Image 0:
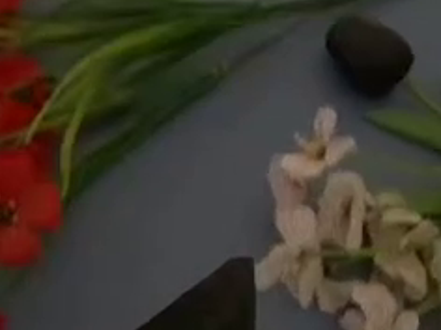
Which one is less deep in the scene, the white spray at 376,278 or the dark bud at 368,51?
white spray
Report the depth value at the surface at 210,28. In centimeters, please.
30.6
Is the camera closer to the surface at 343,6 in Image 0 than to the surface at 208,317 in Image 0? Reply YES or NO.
NO
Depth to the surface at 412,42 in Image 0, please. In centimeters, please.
34.1
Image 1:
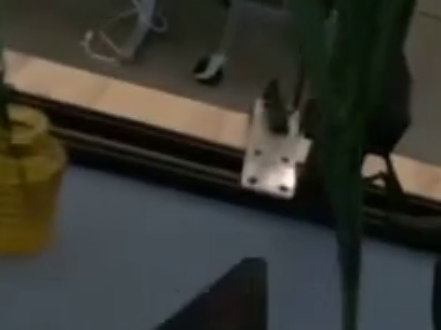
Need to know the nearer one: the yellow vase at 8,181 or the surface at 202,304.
surface at 202,304
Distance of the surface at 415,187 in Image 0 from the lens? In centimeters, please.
28.3
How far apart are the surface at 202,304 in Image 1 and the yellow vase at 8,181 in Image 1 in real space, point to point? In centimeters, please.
37.8
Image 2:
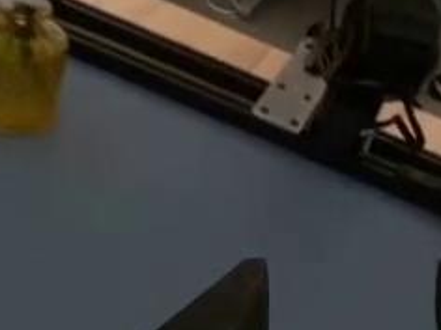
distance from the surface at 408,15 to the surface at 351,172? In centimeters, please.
15.5
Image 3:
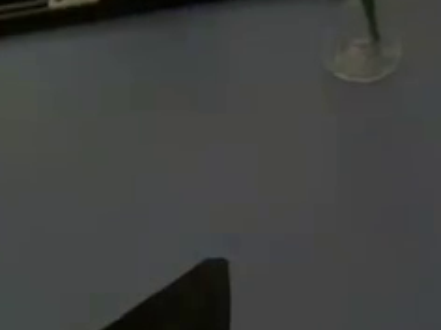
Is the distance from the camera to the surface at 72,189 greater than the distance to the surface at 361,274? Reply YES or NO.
YES
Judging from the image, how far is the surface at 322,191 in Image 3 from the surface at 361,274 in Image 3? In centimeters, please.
7.0
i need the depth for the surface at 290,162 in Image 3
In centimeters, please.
43.1
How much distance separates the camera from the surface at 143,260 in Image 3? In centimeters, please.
41.0
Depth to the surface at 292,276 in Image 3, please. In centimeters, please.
37.3
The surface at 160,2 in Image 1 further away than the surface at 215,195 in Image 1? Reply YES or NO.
YES
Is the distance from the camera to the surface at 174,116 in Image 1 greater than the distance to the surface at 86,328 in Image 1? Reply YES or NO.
YES
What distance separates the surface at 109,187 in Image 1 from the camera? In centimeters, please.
56.4
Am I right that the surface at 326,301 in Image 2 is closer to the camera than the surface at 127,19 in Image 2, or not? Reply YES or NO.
YES
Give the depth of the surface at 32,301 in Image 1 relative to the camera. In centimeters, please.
43.7
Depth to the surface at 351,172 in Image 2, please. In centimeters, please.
56.1
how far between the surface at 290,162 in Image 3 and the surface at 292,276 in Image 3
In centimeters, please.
9.2
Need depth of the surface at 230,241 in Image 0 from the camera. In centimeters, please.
26.1
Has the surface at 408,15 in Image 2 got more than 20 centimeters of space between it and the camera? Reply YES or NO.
YES
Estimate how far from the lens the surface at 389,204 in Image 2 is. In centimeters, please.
54.3
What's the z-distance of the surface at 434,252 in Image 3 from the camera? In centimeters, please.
35.9
